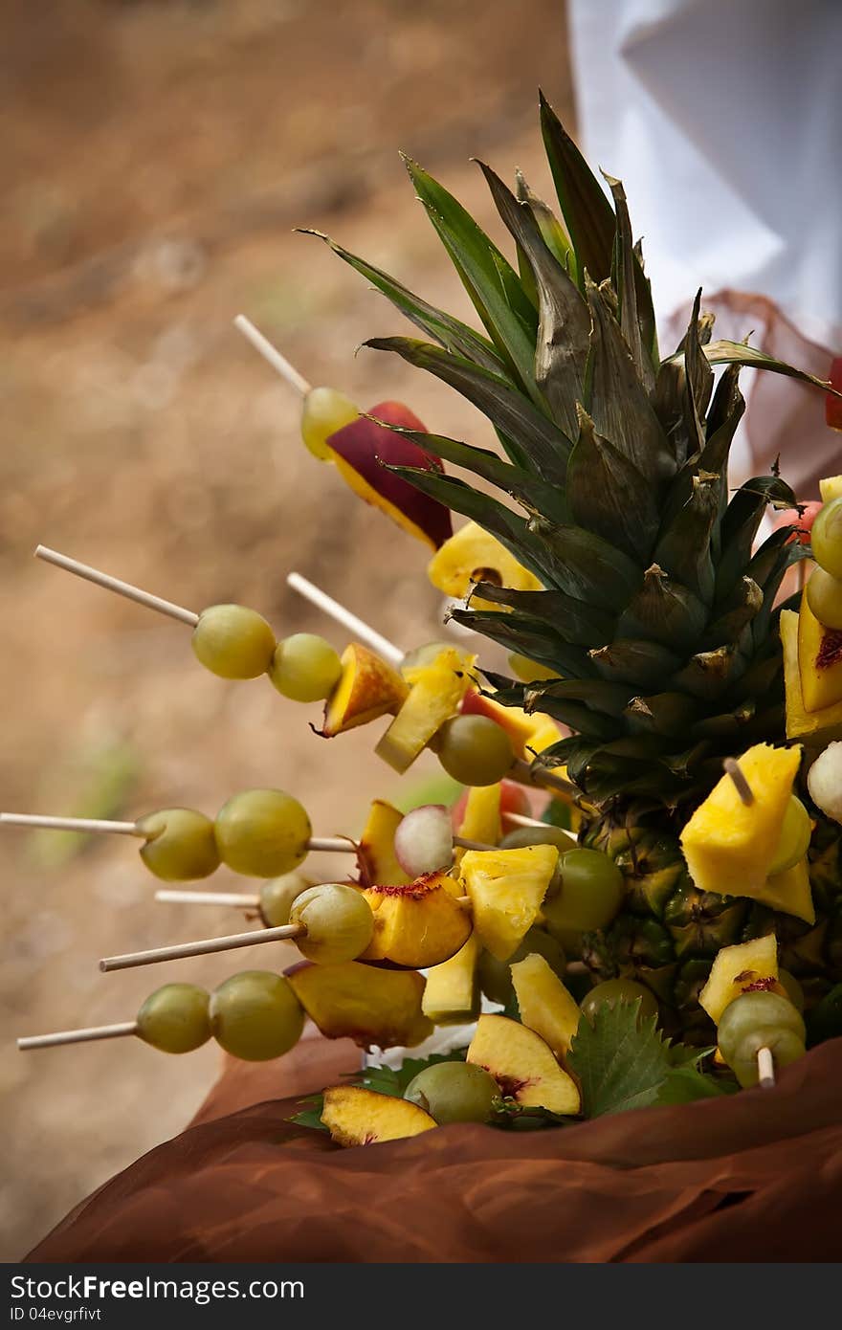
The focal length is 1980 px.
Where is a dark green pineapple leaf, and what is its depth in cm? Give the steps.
Pixel: (551, 311)
Opposite edges: (481, 163), (575, 429)
Span in pixels = √((575 − 481)² + (429 − 163)²) = 282 px
Actual span ≈ 6.9 cm
Depth = focal length × actual span ÷ span in pixels = 1980 × 6.9 ÷ 282 = 48.4 cm
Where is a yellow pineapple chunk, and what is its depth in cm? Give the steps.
Pixel: (742, 826)
Opposite edges: (706, 890), (781, 747)
Span in pixels = √((781 − 706)² + (890 − 747)²) = 161 px
Actual span ≈ 3.7 cm
Depth = focal length × actual span ÷ span in pixels = 1980 × 3.7 ÷ 161 = 45.5 cm
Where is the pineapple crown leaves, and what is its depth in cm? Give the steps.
Pixel: (604, 486)
Opposite edges: (541, 102), (705, 788)
Span in pixels = √((705 − 541)² + (788 − 102)²) = 705 px
Actual span ≈ 17.8 cm
Depth = focal length × actual span ÷ span in pixels = 1980 × 17.8 ÷ 705 = 50.0 cm
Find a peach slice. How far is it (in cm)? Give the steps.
Pixel: (382, 481)
Opposite edges: (357, 420), (440, 544)
Span in pixels = √((440 − 357)² + (544 − 420)²) = 149 px
Actual span ≈ 4.3 cm
Depth = focal length × actual span ÷ span in pixels = 1980 × 4.3 ÷ 149 = 57.1 cm
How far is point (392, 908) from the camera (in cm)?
49.9
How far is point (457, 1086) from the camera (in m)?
0.487
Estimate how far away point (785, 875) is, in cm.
48.3
